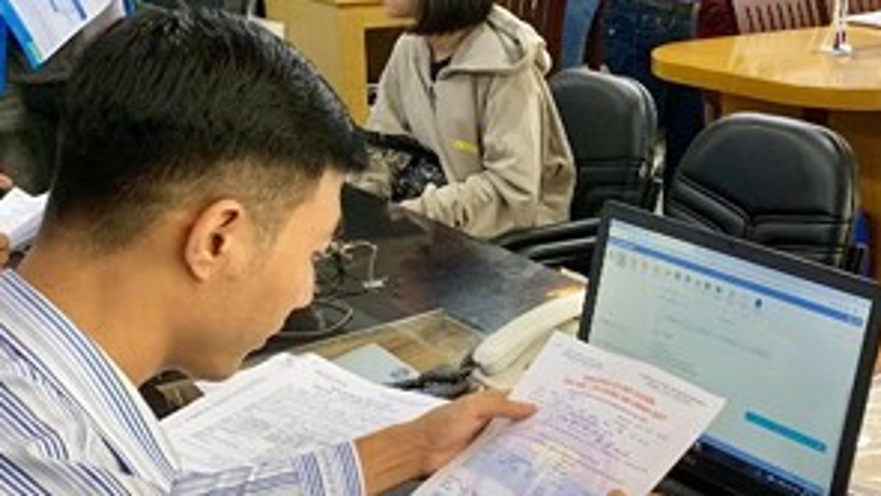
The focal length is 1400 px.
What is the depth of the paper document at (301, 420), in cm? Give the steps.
Endpoints: (181, 467), (441, 399)
Actual size: about 29.4 cm
Size in the image = sqrt((441 - 181)^2 + (467 - 399)^2) = 269 px
Distance = focal length * actual size / size in the image = 1400 * 29.4 / 269 = 153.0 cm
